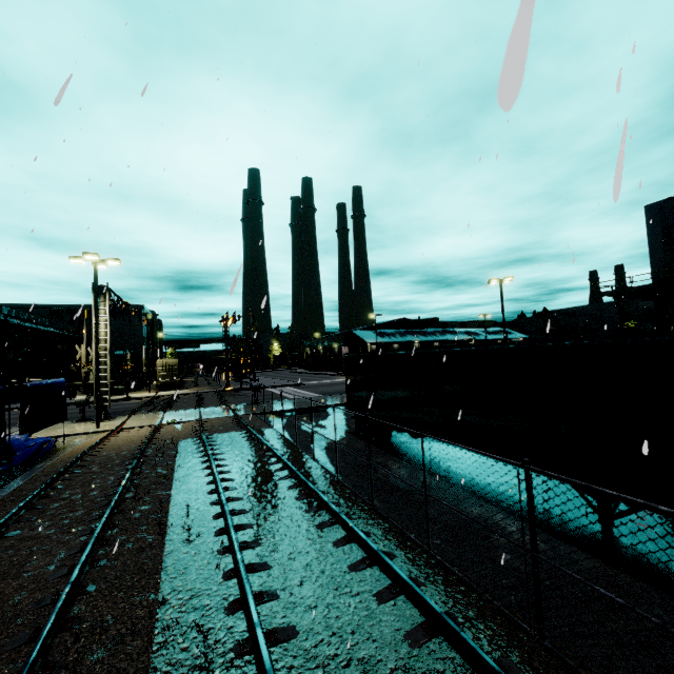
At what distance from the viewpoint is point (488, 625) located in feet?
14.0

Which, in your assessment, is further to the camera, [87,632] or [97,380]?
[97,380]

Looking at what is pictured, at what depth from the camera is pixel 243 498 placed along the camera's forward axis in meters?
8.46

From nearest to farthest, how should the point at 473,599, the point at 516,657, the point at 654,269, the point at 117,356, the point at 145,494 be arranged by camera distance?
the point at 516,657 → the point at 473,599 → the point at 145,494 → the point at 654,269 → the point at 117,356

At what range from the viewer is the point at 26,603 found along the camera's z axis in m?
5.03

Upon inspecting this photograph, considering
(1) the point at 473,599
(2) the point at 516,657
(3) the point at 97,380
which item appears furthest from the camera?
(3) the point at 97,380

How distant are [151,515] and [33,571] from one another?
2251mm

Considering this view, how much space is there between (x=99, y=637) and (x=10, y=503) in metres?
7.29

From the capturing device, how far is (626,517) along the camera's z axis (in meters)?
7.50

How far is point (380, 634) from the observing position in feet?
13.7

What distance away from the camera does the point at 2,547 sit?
6.69m

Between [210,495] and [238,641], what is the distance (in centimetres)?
510

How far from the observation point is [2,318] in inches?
1435

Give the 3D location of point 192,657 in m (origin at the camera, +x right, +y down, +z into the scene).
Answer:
(-1.73, 3.83, 4.03)

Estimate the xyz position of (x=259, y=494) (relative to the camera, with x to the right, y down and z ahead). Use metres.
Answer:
(-1.99, 4.05, 8.67)

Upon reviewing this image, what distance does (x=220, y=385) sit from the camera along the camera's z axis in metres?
47.7

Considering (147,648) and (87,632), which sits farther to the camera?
(87,632)

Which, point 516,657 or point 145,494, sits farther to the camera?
point 145,494

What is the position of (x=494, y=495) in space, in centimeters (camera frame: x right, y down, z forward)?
(419, 422, 897)

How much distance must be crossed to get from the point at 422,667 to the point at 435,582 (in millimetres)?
1471

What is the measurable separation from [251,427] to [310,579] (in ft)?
40.0

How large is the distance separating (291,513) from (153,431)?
12.1m

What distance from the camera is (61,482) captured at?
405 inches
